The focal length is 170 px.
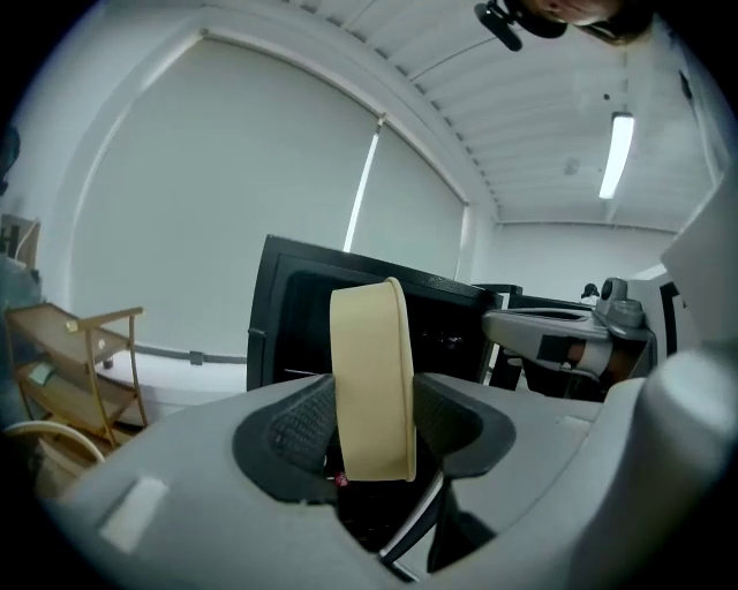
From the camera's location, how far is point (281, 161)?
0.844 metres

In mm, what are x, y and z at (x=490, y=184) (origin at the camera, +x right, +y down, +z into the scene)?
(1819, -1631, 2095)

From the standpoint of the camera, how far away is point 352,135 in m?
1.082

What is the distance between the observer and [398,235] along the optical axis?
1519 mm

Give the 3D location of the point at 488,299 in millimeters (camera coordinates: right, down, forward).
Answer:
(188, 11, 249)

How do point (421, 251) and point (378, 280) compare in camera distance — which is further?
point (421, 251)

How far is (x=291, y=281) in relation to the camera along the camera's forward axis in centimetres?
18.5

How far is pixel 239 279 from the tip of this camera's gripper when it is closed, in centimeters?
102.6

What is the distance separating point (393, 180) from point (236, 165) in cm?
121.7

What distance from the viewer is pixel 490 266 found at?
2.726 meters

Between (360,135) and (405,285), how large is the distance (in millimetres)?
1560

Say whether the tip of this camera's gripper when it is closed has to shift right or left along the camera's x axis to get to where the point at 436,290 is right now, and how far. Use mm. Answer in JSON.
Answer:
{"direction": "right", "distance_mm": 78}

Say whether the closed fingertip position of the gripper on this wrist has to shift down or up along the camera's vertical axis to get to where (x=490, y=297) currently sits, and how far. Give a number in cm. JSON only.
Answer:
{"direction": "up", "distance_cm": 4.4}

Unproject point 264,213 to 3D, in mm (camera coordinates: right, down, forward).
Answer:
(-602, -445, 851)

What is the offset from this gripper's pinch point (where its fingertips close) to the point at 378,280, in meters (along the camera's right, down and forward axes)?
(0.001, -0.066, 0.088)

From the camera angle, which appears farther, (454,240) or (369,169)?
(454,240)

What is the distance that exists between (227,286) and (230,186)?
550 millimetres

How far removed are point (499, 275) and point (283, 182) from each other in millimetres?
3359

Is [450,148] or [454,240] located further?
[454,240]

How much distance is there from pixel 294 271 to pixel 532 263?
139.38 inches

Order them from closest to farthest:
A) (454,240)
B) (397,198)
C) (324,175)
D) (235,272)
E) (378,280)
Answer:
(378,280) < (235,272) < (324,175) < (397,198) < (454,240)

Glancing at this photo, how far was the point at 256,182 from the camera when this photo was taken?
0.787 m

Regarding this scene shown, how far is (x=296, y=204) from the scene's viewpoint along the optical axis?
95.5cm

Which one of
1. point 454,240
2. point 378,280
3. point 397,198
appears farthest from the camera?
point 454,240

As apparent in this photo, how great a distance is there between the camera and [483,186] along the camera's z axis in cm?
207.7

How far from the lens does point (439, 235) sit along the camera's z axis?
1.949 m

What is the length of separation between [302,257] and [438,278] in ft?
0.555
